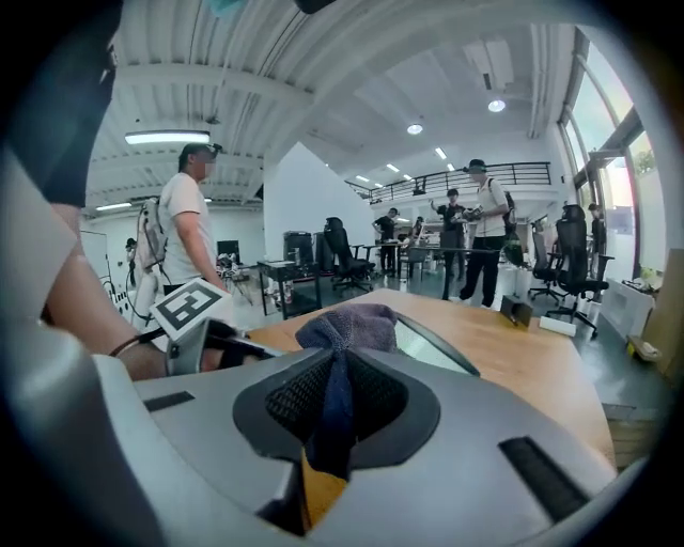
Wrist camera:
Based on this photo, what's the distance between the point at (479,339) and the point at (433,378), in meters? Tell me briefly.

Just about 0.58 m.

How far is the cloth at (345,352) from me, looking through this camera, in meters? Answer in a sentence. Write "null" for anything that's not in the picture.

The cloth at (345,352) sits about 0.10 m away.

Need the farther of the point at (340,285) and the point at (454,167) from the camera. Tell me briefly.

The point at (454,167).

